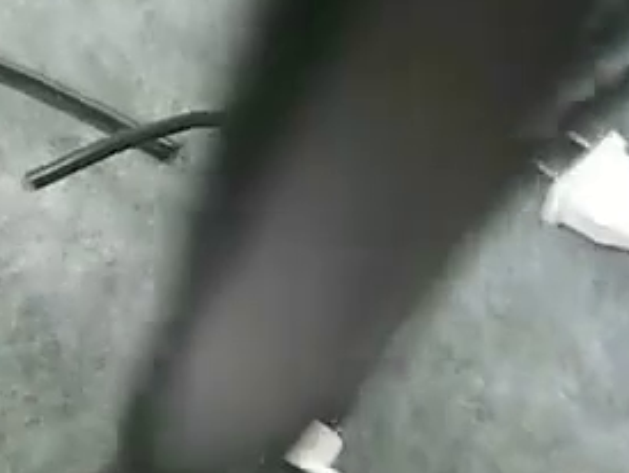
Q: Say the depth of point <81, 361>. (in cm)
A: It's roughly 22 centimeters from the lens.
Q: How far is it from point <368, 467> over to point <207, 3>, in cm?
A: approx 12 centimeters
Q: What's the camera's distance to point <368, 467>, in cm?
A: It's about 21 centimeters away.
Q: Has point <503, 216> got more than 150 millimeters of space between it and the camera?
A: Yes.
